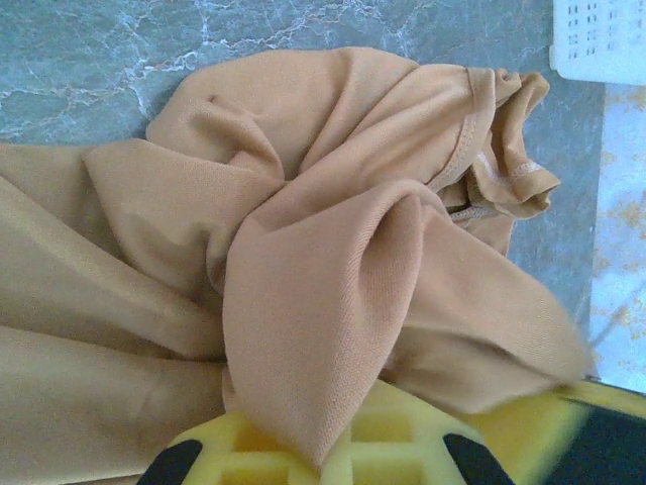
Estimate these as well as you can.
closest between the worktop near column 122, row 61 and the inside-out t-shirt near column 333, row 274 = inside-out t-shirt
d(the tan t-shirt near column 304, row 254, the inside-out t-shirt near column 333, row 274) (centimetres) = 1.2
distance from camera to the tan t-shirt near column 304, row 254 (centimetres) = 9.1
the surface at column 399, row 74 depth estimate (centimetres) = 19.1
